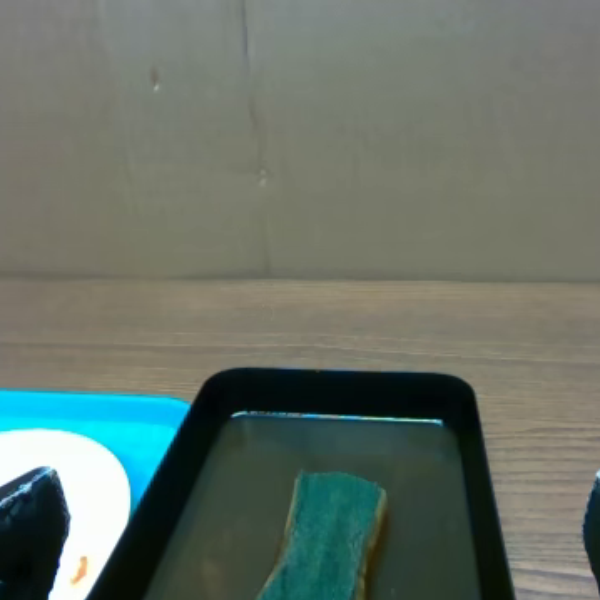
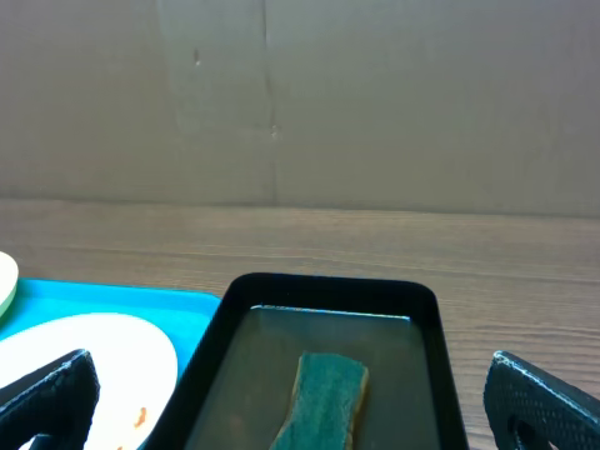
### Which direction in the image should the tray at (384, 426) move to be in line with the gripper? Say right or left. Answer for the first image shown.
Left

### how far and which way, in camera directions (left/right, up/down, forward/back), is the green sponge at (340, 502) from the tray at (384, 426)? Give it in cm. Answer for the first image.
3.5 cm left, 1.9 cm down, 9.3 cm back

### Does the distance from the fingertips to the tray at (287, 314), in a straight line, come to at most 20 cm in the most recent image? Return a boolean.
False

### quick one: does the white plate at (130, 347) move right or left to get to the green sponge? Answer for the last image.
Right

